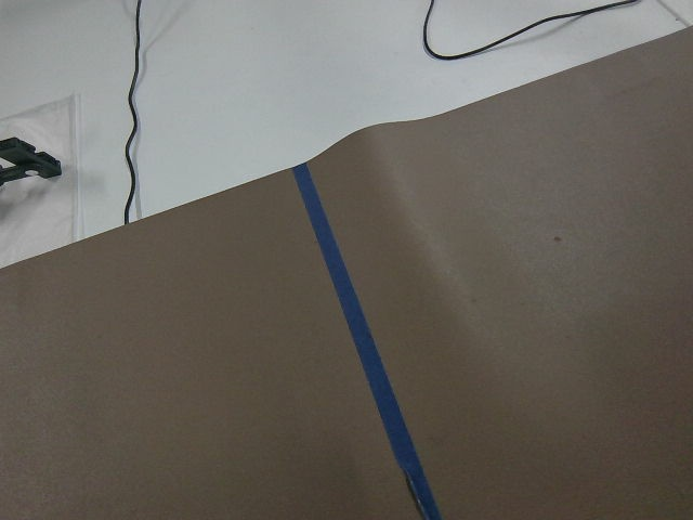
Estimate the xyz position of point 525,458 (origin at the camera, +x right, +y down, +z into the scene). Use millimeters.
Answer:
(82, 90, 230)

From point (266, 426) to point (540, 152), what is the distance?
0.752 ft

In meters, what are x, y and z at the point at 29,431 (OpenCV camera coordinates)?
(-0.173, 0.092, 0.273)

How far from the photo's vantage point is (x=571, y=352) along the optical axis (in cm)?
25.1

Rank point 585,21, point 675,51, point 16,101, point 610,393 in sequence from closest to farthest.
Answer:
1. point 610,393
2. point 675,51
3. point 585,21
4. point 16,101

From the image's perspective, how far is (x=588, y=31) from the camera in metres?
0.513

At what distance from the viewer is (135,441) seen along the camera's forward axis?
262 mm

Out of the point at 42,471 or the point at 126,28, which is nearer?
the point at 42,471

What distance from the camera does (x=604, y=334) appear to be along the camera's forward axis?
253 mm

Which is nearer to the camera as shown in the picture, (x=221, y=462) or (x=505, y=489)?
(x=505, y=489)

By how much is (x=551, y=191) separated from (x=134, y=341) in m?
0.259

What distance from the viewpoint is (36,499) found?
254 millimetres

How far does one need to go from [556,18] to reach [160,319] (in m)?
0.497

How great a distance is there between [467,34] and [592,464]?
1.502ft

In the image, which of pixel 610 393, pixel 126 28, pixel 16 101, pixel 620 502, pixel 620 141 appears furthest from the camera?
pixel 126 28

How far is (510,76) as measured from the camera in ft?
1.633

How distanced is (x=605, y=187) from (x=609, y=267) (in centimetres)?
5.3

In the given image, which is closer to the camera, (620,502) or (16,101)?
(620,502)

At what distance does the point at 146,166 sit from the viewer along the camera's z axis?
19.85 inches

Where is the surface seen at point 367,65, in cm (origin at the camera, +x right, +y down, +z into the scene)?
(2.2, -20.9, 53.4)

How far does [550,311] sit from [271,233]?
16.7 cm

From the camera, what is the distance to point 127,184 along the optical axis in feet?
1.628

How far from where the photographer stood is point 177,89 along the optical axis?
0.557 metres
